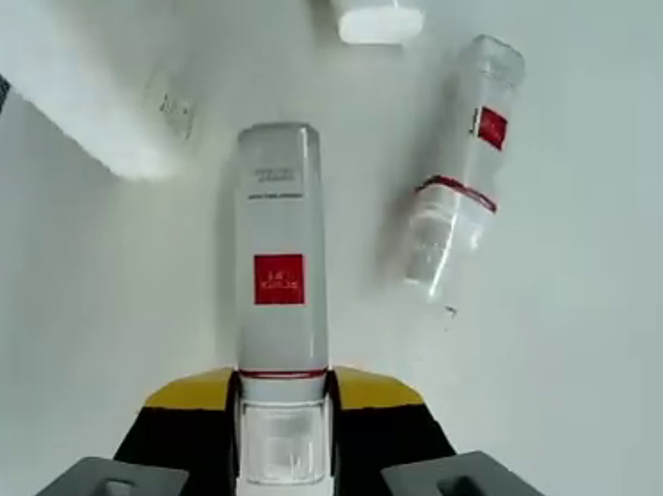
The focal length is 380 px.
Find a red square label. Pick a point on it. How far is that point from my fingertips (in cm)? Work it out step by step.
Where the fingertips would meet: at (315, 361), depth ≈ 12.8 cm
Red square label: at (278, 278), depth ≈ 10.5 cm
Ahead = object depth - fingertip depth = 10.5 - 12.8 = -2.3 cm
Right of the fingertips ≈ -1.3 cm
Down from the fingertips ≈ -3.6 cm
Straight-line distance = √(ahead² + right² + down²) = √((-2.3)² + (-1.3)² + (-3.6)²) = 4.5 cm
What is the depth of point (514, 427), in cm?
12.1
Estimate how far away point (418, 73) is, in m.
0.162
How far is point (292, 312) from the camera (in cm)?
10.2
